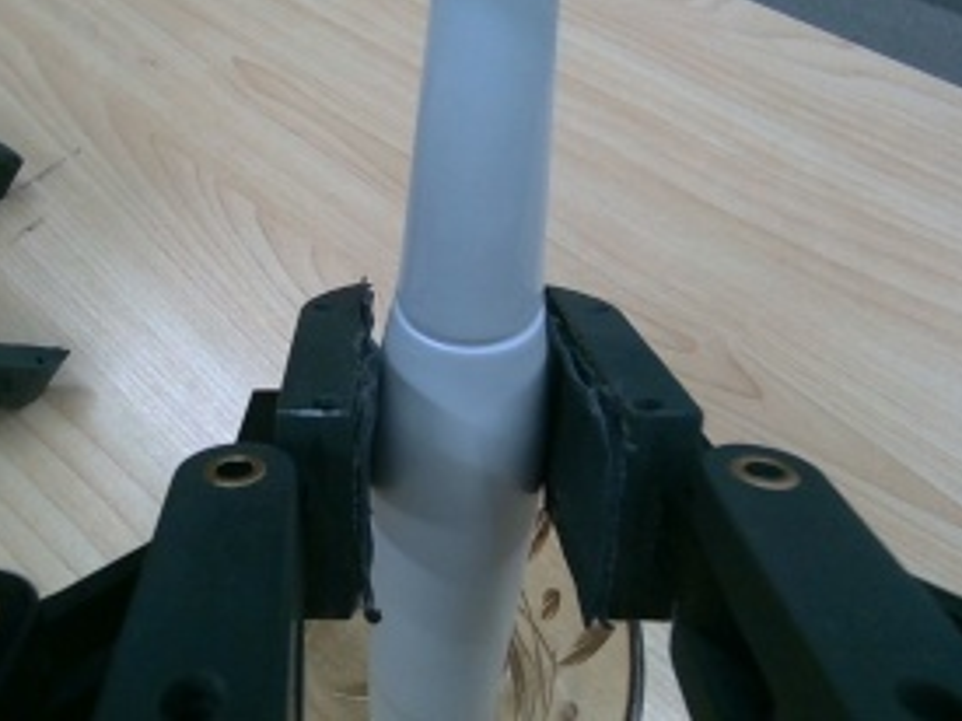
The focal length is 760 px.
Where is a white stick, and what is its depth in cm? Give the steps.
Pixel: (456, 456)
Edge pixels: (401, 296), (541, 303)
Span in the image = sqrt((541 - 401)**2 + (303 - 296)**2) = 140 px
True span ~ 1.6 cm
Depth = focal length * true span / span in the image = 760 * 1.6 / 140 = 8.7 cm
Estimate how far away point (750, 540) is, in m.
0.060
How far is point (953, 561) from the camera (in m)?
0.218
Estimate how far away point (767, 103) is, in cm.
31.9
